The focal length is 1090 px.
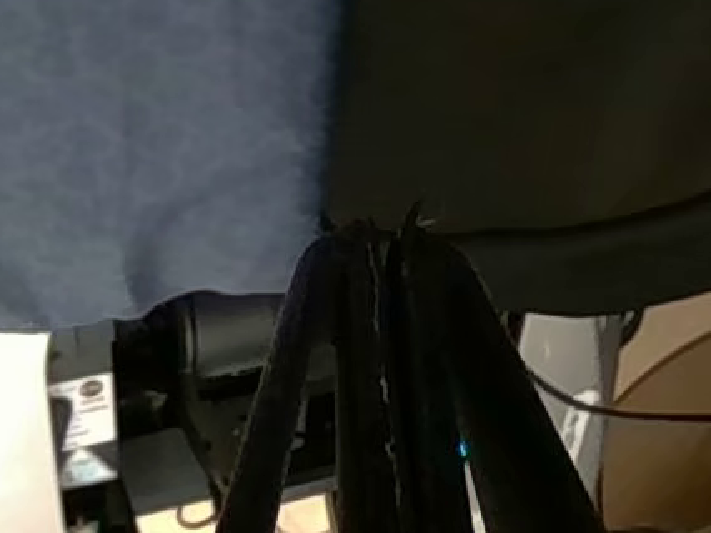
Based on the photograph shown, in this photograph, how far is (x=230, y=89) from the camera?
165mm

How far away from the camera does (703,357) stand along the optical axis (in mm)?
1232

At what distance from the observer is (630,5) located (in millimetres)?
165

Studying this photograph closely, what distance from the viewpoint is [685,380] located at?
1245 millimetres

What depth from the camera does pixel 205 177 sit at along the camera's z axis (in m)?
0.18

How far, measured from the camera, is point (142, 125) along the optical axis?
16.3cm

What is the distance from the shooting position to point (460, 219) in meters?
0.19
